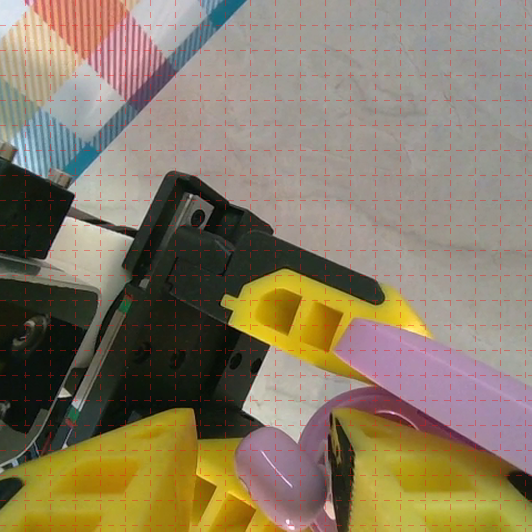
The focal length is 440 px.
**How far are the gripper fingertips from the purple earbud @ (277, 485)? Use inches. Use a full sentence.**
The distance from the fingertips to the purple earbud @ (277, 485) is 0.4 inches.

